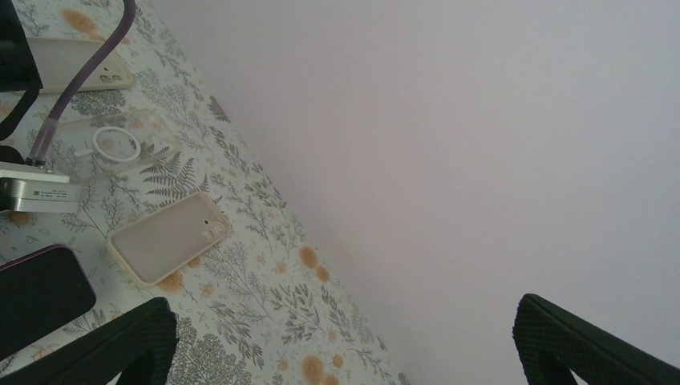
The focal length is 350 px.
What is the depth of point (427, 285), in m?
0.55
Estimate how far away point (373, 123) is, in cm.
50.7
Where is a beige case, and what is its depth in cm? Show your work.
Position in the image: (161, 241)
Edge pixels: (153, 213), (186, 262)
Size in pixels = sqrt((186 - 153)^2 + (262 - 213)^2) = 59 px
True size ≈ 7.5 cm
Distance from the camera = focal length * true size / size in pixels = 350 * 7.5 / 59 = 44.5 cm
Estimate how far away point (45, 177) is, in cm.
25.2
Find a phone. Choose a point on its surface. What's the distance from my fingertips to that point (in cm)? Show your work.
Where the fingertips would meet: pixel (348, 318), depth ≈ 9.5 cm
Phone: pixel (48, 296), depth ≈ 29.9 cm
Ahead = object depth - fingertip depth = 29.9 - 9.5 = 20.4 cm
Right of the fingertips ≈ -25.9 cm
Down from the fingertips ≈ 5.4 cm
Total distance = sqrt(ahead^2 + right^2 + down^2) = sqrt(20.4^2 + (-25.9)^2 + 5.4^2) = 33.4 cm
